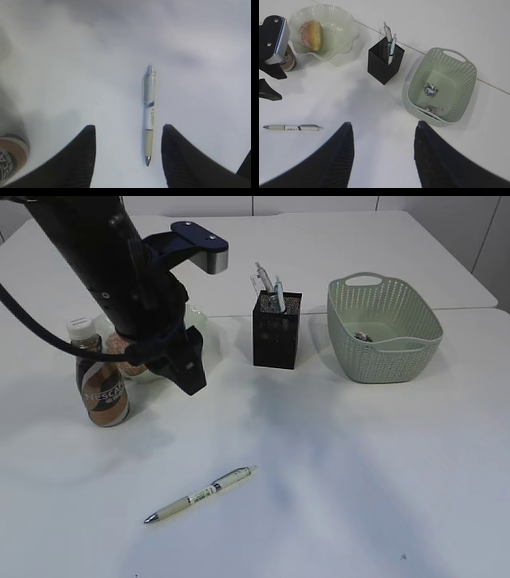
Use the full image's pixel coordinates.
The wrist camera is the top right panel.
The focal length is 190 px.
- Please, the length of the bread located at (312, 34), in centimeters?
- 10 centimetres
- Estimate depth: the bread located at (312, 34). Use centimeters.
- 58 centimetres
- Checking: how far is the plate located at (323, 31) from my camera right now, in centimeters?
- 67 centimetres
